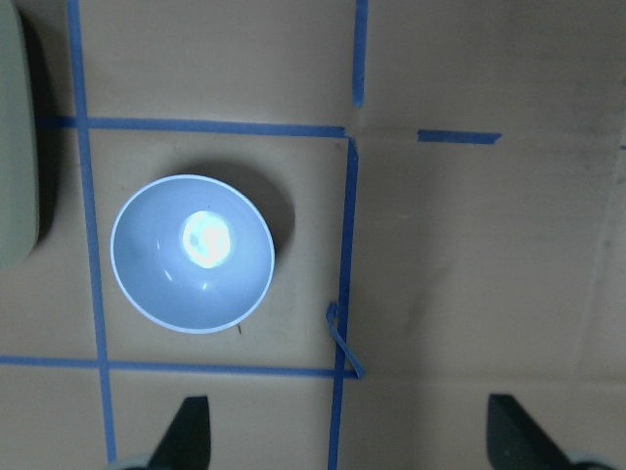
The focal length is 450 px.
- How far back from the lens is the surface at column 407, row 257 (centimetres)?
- approximately 43.0 cm
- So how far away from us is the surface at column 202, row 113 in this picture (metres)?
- approximately 0.396 m
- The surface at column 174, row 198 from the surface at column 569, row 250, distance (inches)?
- approximately 14.5 in
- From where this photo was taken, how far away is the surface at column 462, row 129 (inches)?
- approximately 15.7 in
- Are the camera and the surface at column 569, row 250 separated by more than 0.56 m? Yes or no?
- no
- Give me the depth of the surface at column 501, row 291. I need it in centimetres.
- approximately 43.9 cm
